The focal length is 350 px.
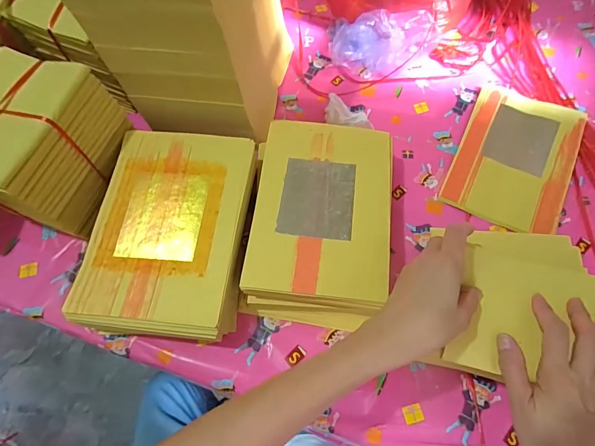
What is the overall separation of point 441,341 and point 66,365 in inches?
47.70

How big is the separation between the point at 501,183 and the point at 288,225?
1.031 ft

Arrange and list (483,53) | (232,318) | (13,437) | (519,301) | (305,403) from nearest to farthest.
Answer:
(305,403), (519,301), (232,318), (483,53), (13,437)

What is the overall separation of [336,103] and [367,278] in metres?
0.274

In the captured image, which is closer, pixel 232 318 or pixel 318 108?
pixel 232 318

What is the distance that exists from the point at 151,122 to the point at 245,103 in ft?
0.484

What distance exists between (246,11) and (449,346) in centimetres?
43.2

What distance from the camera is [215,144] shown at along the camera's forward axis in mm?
452

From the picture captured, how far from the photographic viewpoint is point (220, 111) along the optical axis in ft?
1.543

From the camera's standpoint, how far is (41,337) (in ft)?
3.774

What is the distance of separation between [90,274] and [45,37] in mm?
316

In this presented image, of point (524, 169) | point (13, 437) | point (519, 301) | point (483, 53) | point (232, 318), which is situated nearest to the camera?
point (519, 301)

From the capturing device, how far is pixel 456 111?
0.543 m

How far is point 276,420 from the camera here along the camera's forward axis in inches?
9.92

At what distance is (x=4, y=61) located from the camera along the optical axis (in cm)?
42.6

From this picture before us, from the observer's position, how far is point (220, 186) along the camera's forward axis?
1.414ft

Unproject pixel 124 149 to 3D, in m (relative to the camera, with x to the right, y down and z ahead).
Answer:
(-0.217, -0.093, 0.458)

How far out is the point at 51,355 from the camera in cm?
113.9

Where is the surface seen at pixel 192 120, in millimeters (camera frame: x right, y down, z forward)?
(-144, -142, 495)

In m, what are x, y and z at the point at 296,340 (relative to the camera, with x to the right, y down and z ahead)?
(0.000, 0.139, 0.414)

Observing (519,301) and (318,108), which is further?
(318,108)

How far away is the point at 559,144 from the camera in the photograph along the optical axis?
19.55 inches
